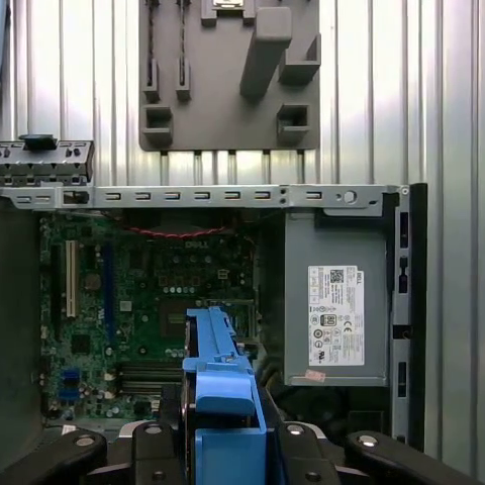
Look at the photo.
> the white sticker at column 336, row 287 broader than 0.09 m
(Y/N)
N
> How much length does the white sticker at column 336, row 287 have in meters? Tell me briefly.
0.077 m.
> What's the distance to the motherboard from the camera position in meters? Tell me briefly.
Close to 0.457 m.
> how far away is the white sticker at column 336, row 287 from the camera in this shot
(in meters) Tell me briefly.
Roughly 0.308 m from the viewpoint.
